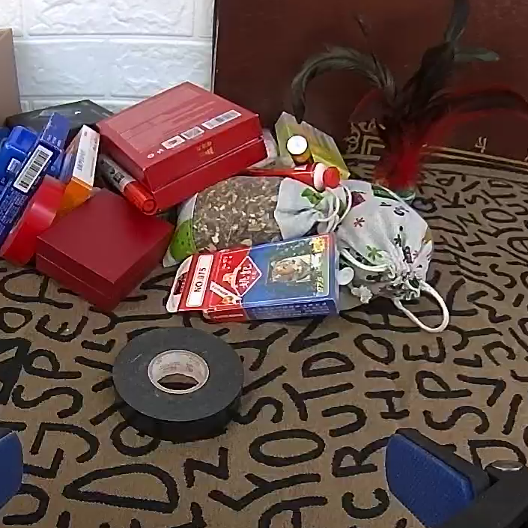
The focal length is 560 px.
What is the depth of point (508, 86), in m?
0.555
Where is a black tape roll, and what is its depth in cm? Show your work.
Position in the image: (164, 409)
Edge pixels: (114, 384), (242, 384)
Span in pixels = 242 - 114 = 128 px
True span ≈ 7.5 cm
Distance = focal length * true span / span in pixels = 560 * 7.5 / 128 = 32.8 cm
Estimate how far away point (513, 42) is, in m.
0.524
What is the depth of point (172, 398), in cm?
31.9
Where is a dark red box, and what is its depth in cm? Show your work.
Position in the image: (102, 247)
Edge pixels: (59, 218), (146, 274)
Span in pixels = sqrt((146 - 59)^2 + (274 - 218)^2) = 103 px
True span ≈ 7.8 cm
Distance = focal length * true span / span in pixels = 560 * 7.8 / 103 = 42.4 cm
